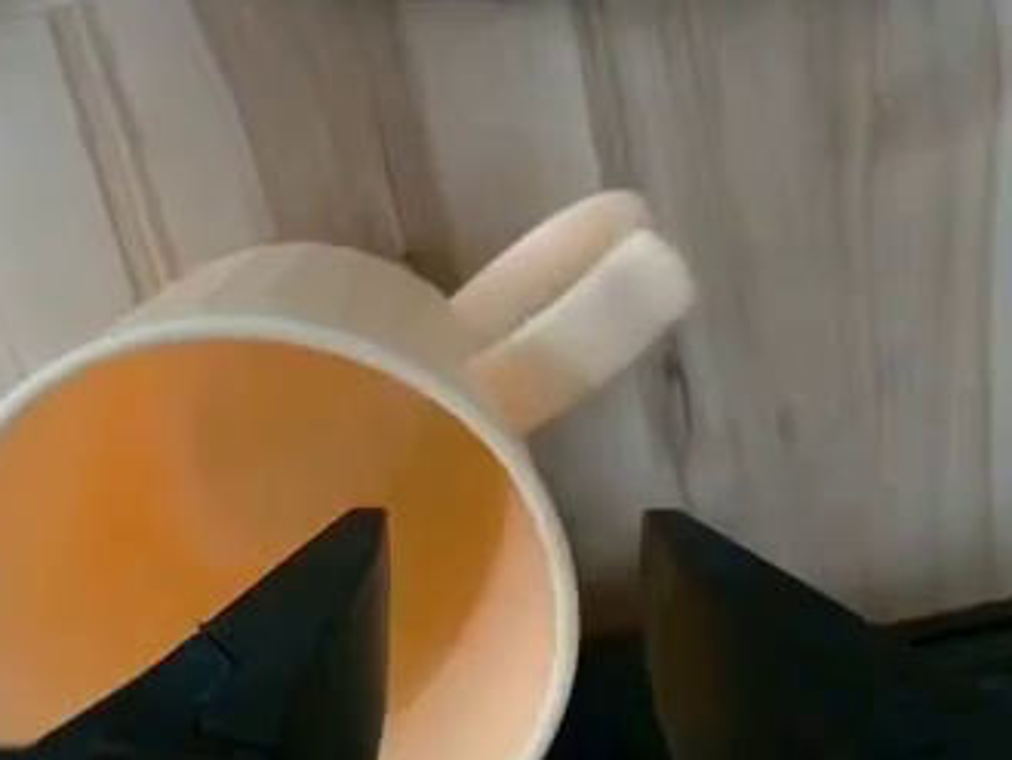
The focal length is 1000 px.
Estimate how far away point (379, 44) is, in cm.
19.4
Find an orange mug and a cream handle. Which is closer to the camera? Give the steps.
Orange mug: pixel (302, 392), depth ≈ 20.9 cm
Cream handle: pixel (585, 290), depth ≈ 13.1 cm
Depths: 13.1 < 20.9
Closer to the camera: cream handle
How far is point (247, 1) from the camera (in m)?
0.192
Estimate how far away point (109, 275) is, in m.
0.205
